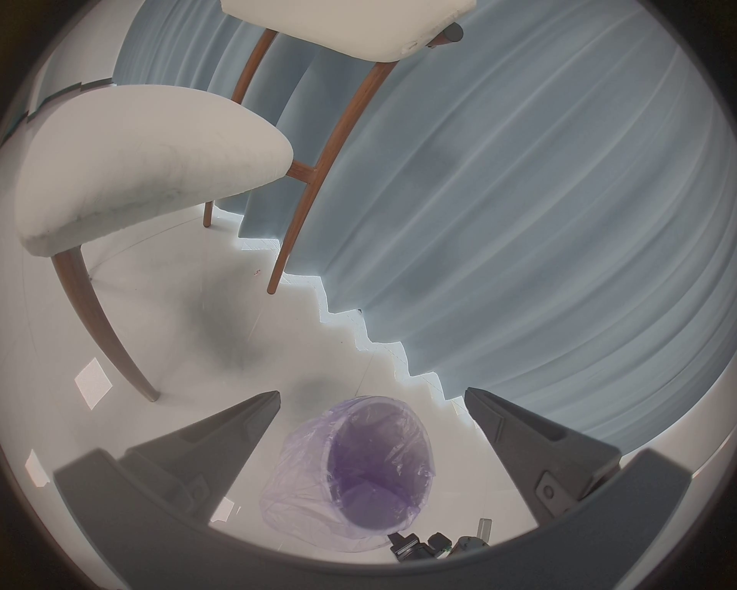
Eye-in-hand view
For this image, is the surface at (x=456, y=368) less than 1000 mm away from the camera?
yes
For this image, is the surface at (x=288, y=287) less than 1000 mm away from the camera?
yes
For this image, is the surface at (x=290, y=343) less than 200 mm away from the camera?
no
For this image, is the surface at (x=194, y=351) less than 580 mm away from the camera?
yes
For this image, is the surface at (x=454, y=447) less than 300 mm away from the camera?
no
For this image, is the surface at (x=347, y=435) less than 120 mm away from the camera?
no
